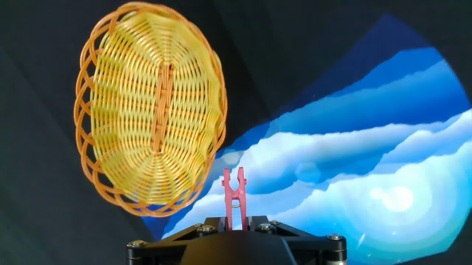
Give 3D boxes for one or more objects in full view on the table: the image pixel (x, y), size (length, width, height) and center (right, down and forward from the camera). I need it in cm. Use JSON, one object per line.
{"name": "yellow wicker basket", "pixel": [150, 108], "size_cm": [23.7, 17.1, 4.2], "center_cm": [-9.8, -0.7, 34.3]}

